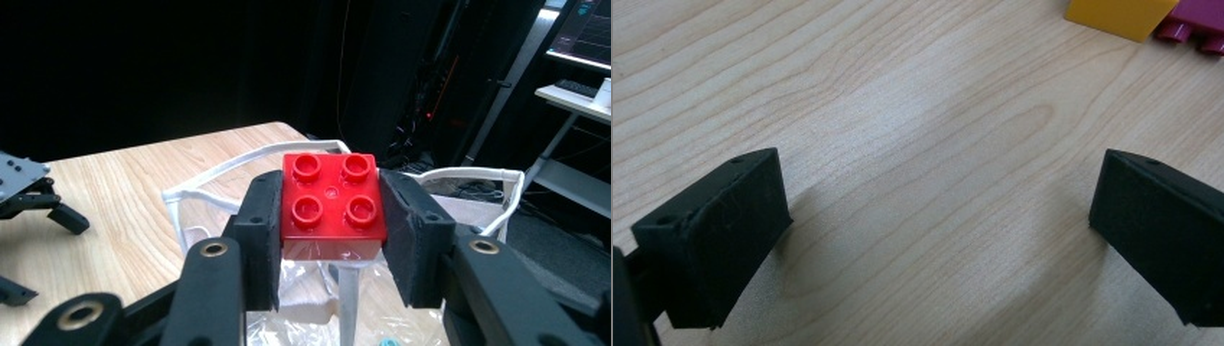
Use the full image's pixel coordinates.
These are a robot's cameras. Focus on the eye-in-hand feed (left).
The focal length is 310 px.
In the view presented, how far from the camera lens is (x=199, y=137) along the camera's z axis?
61.9 centimetres

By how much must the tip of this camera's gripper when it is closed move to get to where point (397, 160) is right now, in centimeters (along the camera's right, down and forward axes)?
(56.2, -8.3, 183.2)

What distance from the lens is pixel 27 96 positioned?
3.343 ft

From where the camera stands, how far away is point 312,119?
5.955 ft

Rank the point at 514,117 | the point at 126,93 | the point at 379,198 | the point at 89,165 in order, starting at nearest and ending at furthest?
1. the point at 379,198
2. the point at 89,165
3. the point at 126,93
4. the point at 514,117

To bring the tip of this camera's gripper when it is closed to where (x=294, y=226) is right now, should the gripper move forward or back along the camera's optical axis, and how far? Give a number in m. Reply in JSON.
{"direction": "back", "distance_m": 0.017}

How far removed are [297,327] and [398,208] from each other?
0.291m

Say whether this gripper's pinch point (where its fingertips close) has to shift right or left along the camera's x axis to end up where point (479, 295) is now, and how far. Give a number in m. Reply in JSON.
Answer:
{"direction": "right", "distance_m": 0.023}

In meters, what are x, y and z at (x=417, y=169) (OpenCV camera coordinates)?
(0.728, -0.024, 2.034)

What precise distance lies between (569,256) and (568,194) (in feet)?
1.055

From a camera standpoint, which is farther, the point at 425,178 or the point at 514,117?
the point at 514,117

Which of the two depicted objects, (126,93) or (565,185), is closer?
(126,93)

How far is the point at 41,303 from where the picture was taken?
302 mm

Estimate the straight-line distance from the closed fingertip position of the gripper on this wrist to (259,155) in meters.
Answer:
0.231

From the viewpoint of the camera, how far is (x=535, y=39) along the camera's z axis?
5.505 ft

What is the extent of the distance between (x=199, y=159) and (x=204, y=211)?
316mm

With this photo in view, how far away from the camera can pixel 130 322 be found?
0.059 m

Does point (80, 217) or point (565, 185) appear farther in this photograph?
point (565, 185)

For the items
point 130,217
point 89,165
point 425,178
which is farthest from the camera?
point 89,165

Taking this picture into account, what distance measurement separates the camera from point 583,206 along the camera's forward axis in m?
1.733

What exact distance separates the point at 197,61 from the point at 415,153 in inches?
57.63

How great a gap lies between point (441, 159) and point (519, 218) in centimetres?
56.4

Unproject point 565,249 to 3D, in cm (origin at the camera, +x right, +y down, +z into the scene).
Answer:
(138.3, 40.9, 165.0)

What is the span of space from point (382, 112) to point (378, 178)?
5.205 feet

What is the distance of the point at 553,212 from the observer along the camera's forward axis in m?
1.819

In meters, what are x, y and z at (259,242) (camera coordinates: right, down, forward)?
(-0.011, 0.016, 0.073)

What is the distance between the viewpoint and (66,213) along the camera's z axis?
0.357 meters
